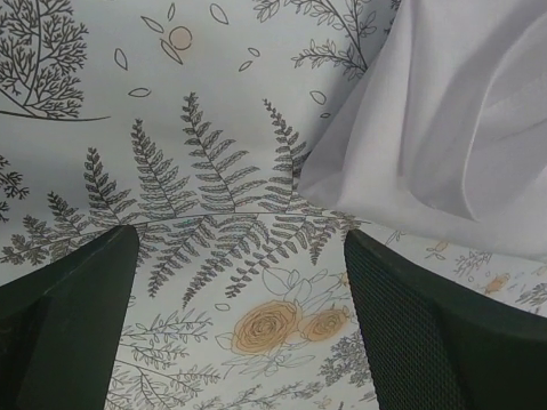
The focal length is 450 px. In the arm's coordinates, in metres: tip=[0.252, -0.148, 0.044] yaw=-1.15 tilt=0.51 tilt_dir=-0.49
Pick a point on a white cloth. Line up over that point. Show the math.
White cloth: at (472, 141)
Where the gripper would land: (205, 189)
Offset right in the picture ≈ 0.077 m
Offset up in the picture ≈ 0.028 m
Picture right, in the arm's axes = (cos(yaw), sin(yaw)) = (cos(-1.15), sin(-1.15)) = (0.408, -0.913)
Picture up, in the arm's axes = (-sin(yaw), cos(yaw)) = (0.913, 0.408)
Move = offset right × picture right + offset up × picture up = 0.077 × (0.408, -0.913) + 0.028 × (0.913, 0.408) = (0.057, -0.059) m
New position = tip + move = (0.252, -0.148) + (0.057, -0.059) = (0.309, -0.207) m
Length of the move = √(0.057² + (-0.059)²) = 0.082 m
Lined up before moving (within 0.02 m)? 0.082 ≥ 0.02, so no
